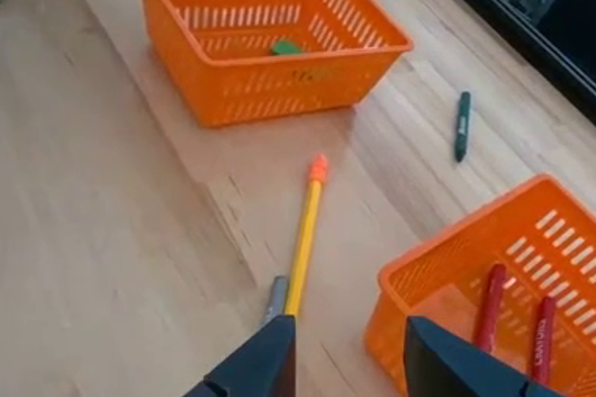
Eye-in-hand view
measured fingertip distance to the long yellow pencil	21.2 cm
